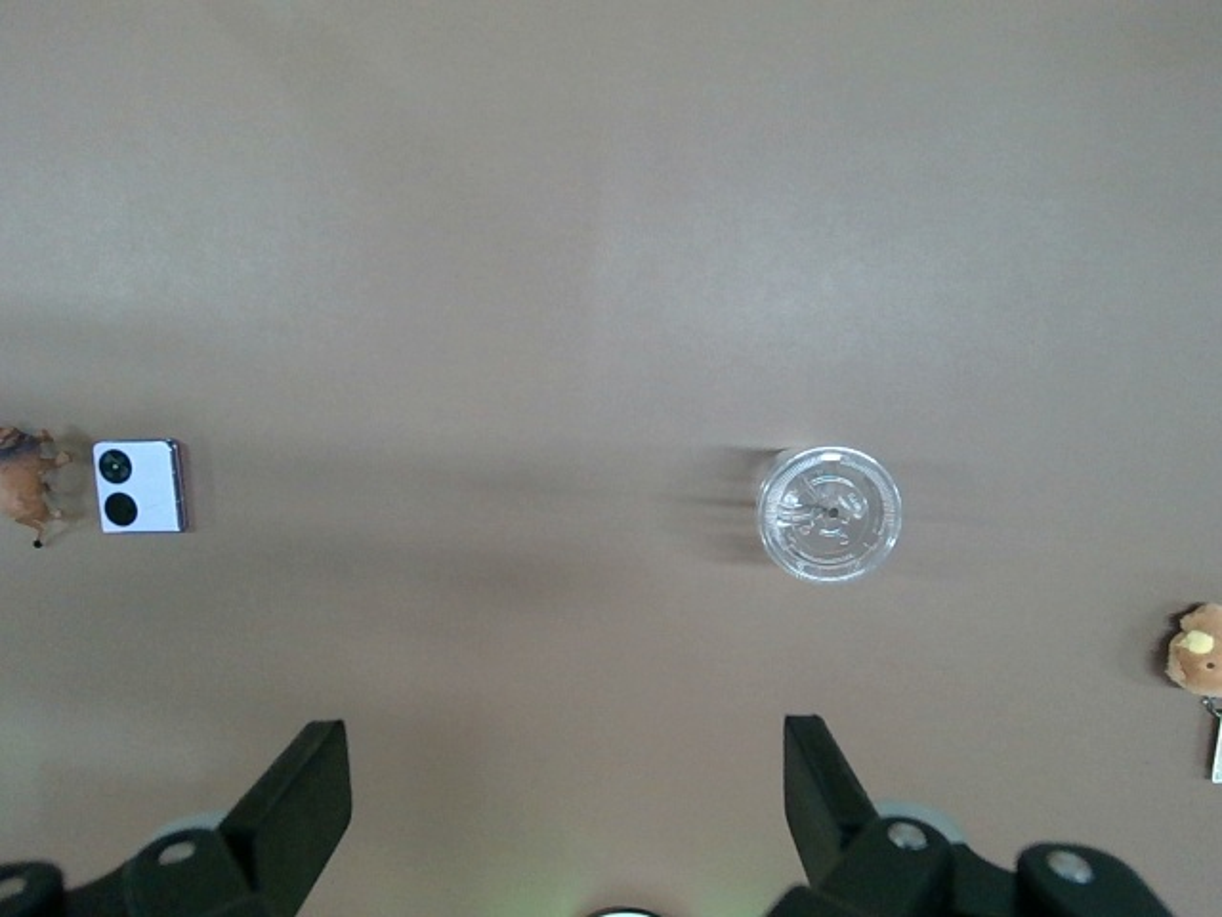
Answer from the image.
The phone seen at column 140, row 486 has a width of 3.2 inches.
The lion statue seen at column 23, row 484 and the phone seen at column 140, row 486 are 4.2 inches apart.
